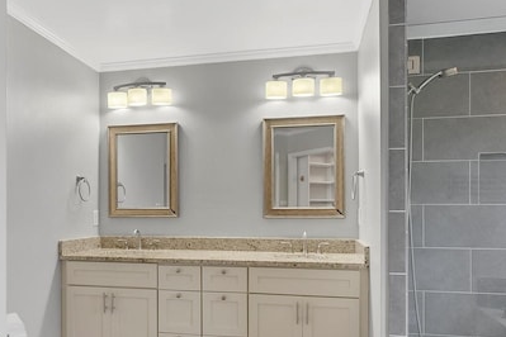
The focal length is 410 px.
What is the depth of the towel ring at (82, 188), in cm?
324.8
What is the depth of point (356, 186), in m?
3.039
